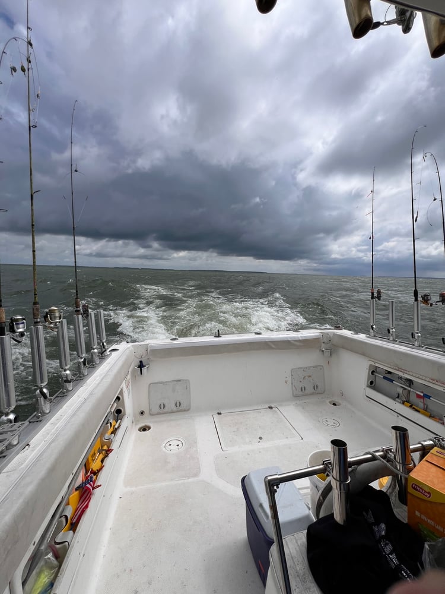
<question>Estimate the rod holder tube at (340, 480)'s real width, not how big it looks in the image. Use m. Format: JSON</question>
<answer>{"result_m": 0.05}</answer>
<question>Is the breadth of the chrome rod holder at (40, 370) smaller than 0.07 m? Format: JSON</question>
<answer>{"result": true}</answer>
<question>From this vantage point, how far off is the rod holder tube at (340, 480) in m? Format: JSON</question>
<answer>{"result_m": 0.91}</answer>
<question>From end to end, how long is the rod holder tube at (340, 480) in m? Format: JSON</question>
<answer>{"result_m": 0.23}</answer>
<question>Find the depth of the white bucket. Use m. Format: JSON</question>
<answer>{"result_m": 1.35}</answer>
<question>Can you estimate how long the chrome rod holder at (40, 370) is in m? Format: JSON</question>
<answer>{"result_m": 0.36}</answer>
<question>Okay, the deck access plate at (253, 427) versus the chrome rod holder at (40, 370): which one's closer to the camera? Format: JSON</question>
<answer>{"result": "chrome rod holder"}</answer>
